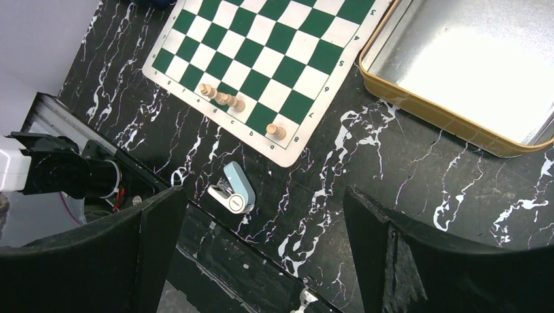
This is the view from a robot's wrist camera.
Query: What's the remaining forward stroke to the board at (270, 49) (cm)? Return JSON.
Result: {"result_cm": 29.5}
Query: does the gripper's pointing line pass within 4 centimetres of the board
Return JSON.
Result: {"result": false}
